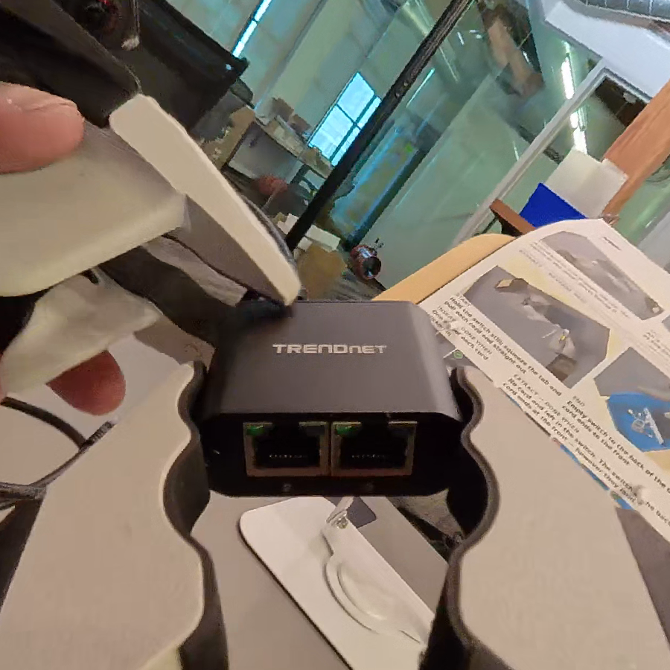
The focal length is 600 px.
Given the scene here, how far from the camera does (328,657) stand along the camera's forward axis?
15.94 inches

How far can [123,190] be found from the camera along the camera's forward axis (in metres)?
0.140

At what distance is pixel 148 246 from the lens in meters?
0.184

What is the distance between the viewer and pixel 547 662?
0.063 metres

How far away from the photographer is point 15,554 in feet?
0.253

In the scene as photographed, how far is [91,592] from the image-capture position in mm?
71

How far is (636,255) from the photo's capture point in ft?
2.242

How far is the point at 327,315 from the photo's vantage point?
145 millimetres

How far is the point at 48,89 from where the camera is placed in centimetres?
14.2
